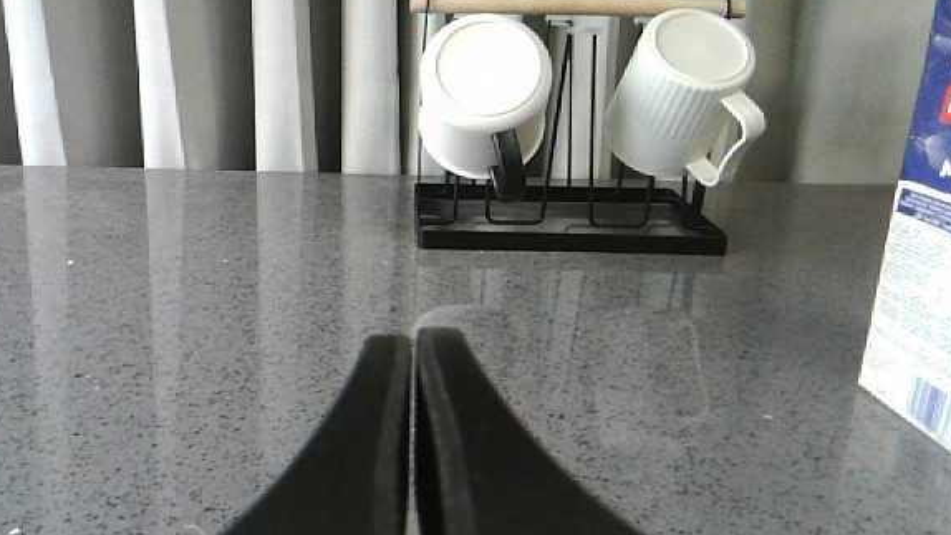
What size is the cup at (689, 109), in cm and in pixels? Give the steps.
Real size ~ 11.6 cm
Edge pixels: (658, 176), (730, 23)
Size in pixels = sqrt((730 - 658)**2 + (176 - 23)**2) = 169 px
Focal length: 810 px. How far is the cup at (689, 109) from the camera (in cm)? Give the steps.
Distance = focal length * real size / size in pixels = 810 * 11.6 / 169 = 55.6 cm
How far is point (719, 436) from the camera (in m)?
0.367
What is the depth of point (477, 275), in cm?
54.1
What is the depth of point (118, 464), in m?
0.334
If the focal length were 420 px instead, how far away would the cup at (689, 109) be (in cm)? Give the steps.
Distance = focal length * real size / size in pixels = 420 * 11.6 / 169 = 28.8 cm
